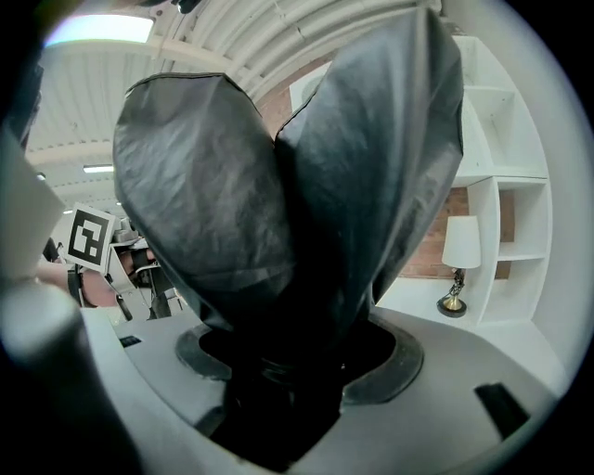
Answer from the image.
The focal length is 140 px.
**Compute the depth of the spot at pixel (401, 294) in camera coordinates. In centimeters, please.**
About 57.4 cm from the camera.

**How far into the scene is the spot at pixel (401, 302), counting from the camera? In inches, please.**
Maybe 20.2 in.

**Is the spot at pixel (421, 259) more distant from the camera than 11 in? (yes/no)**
Yes.

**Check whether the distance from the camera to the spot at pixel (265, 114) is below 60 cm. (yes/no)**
No.

